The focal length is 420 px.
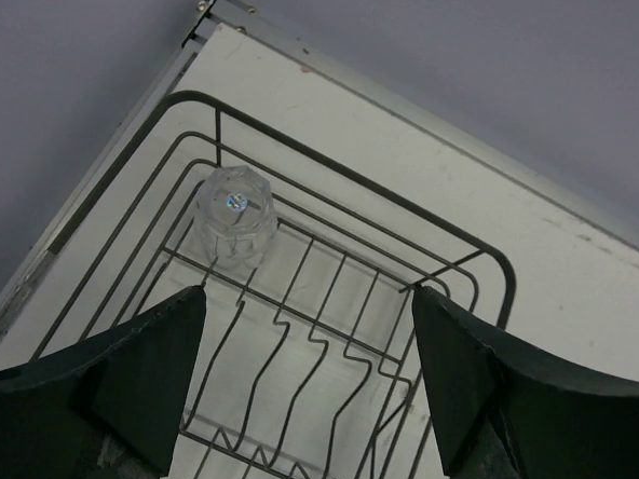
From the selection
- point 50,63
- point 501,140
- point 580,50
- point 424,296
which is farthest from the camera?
point 501,140

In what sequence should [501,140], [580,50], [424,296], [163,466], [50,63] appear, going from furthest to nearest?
[501,140], [580,50], [50,63], [424,296], [163,466]

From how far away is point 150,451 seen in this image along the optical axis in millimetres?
102

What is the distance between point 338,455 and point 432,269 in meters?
0.18

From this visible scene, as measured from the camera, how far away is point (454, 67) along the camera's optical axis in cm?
36.0

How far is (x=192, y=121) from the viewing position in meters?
0.37

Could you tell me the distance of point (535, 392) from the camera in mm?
61

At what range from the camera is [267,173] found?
1.219 feet

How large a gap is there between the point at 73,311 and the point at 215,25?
28.6 cm

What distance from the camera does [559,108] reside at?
34.9 centimetres

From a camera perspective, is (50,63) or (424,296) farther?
(50,63)

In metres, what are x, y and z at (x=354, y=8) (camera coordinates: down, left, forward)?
(-0.194, -0.029, 0.351)

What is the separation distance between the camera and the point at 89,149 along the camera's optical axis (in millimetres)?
356

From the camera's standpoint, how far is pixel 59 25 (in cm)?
26.1

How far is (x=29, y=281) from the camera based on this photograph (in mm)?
317

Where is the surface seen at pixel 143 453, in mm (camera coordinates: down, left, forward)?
(50, 41, 98)

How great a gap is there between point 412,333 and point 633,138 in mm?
248

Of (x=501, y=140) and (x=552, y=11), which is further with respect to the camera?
(x=501, y=140)

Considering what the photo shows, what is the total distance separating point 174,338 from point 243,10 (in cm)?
38.2

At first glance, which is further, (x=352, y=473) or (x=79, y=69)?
(x=352, y=473)

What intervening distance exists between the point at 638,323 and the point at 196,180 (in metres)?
0.44

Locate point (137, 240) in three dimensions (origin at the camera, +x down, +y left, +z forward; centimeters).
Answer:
(0.0, 14.5, 33.7)

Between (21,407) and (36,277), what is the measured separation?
1.014 feet
